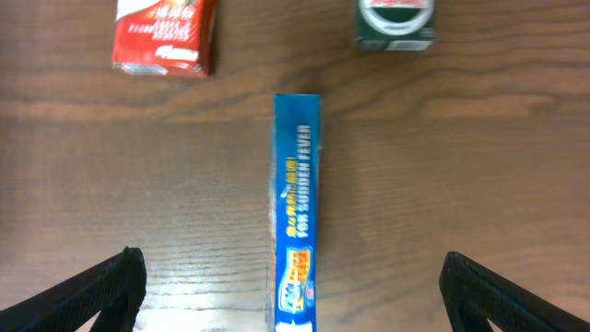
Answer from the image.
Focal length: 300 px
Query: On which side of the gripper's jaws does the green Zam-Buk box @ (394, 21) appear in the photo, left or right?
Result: Right.
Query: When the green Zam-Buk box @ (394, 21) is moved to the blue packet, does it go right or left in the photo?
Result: Left.
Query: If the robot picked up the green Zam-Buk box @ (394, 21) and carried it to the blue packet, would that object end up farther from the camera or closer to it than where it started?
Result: Closer.
